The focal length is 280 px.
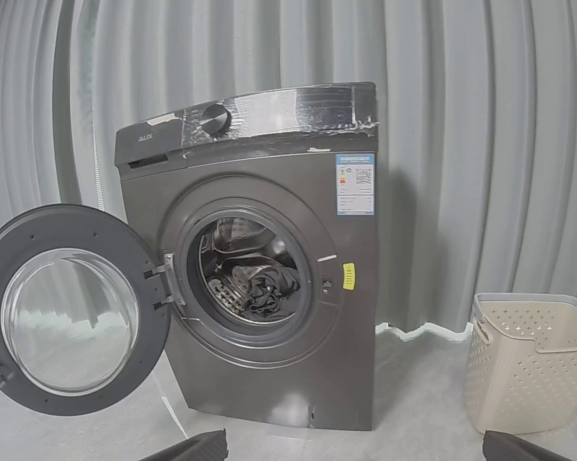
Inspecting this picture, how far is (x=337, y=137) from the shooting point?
483 millimetres

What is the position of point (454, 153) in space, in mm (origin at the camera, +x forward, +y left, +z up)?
(927, -601, 320)

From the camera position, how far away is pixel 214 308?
70.8 cm

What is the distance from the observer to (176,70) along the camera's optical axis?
1136 millimetres

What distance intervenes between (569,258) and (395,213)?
2.686 feet

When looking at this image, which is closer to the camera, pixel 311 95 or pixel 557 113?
pixel 311 95

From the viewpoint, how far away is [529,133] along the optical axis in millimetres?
783

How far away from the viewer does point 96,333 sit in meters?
0.53

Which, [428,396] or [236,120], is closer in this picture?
[236,120]

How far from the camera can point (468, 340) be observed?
3.125 feet

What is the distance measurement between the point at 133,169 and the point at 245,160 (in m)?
0.29

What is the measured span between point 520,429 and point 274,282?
31.67 inches

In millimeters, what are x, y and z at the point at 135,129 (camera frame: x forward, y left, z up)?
(611, 350, 239)

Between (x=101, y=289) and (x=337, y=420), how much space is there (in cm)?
65.4

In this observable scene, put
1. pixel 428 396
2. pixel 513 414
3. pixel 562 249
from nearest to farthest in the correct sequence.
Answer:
pixel 513 414 < pixel 428 396 < pixel 562 249

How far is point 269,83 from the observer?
1.06 m

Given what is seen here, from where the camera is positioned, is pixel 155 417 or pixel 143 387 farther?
pixel 143 387

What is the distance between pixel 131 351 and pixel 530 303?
109.7 cm

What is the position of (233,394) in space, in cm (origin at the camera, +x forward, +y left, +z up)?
(69.0, 17.2, -44.5)

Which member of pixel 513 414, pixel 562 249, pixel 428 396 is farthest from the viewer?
pixel 562 249

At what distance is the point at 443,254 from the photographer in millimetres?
1004

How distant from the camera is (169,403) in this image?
825mm

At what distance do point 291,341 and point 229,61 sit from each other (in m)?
1.10
